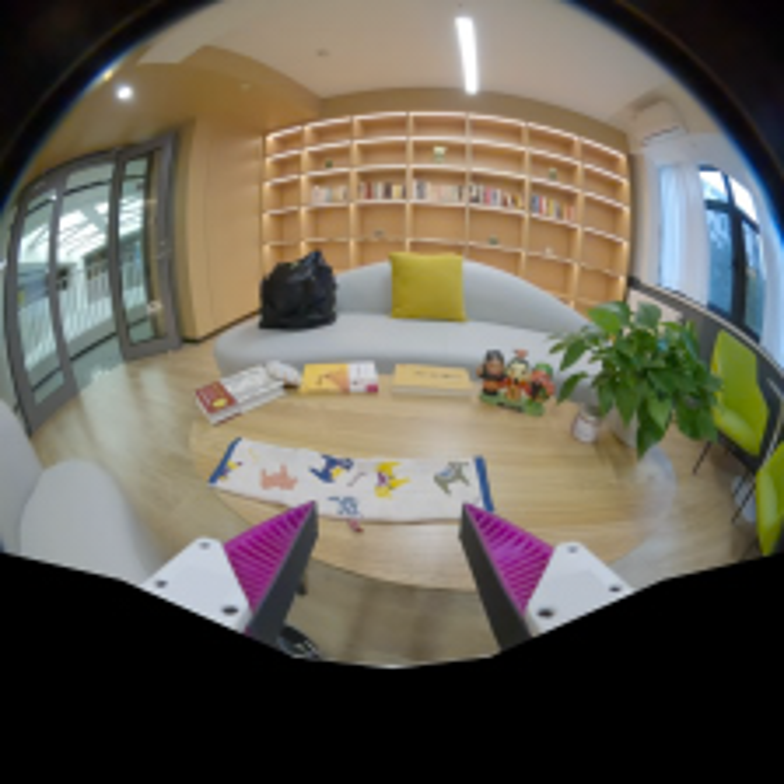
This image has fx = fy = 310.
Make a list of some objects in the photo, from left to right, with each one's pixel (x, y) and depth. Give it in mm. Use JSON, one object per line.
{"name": "book", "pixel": [229, 397], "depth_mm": 664}
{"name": "black bag", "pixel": [295, 295], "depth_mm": 1279}
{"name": "white patterned cloth", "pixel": [341, 488], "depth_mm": 483}
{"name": "book", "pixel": [348, 376], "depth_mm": 812}
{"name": "book", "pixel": [411, 379], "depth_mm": 793}
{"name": "yellow cushion", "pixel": [421, 285], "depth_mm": 1544}
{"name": "colorful toy figurine", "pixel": [491, 369], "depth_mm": 727}
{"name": "light gray sofa", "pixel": [505, 313], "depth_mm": 1614}
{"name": "colorful toy figurine", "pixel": [523, 386], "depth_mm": 720}
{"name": "wooden bookshelf", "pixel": [540, 204], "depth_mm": 2322}

